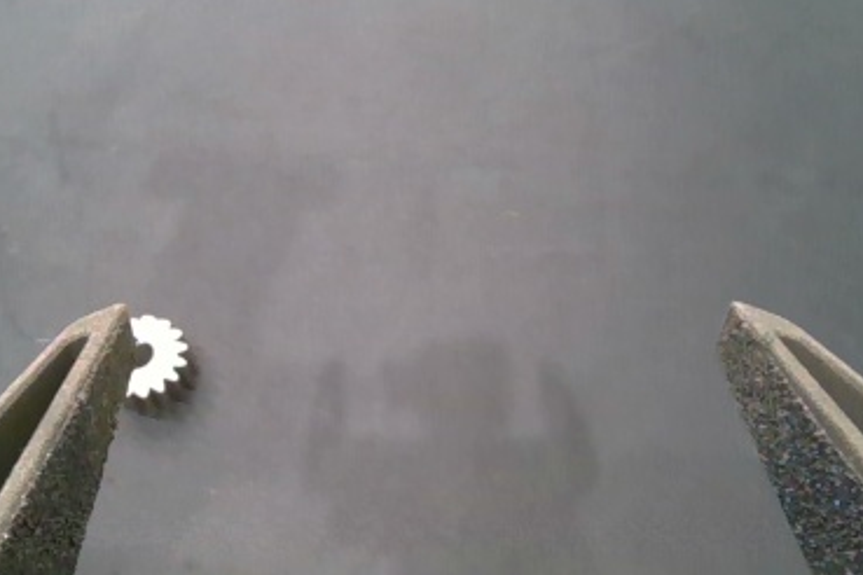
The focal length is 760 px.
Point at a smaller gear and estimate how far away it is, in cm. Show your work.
Location: (162, 377)
Edges: (159, 411), (165, 320)
Size in the image = sqrt((165 - 159)^2 + (411 - 320)^2) = 91 px
Actual size ≈ 4.4 cm
Distance = focal length * actual size / size in the image = 760 * 4.4 / 91 = 36.7 cm
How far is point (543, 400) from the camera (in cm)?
36.3
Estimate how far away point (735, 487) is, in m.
0.34
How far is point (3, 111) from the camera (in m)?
0.46
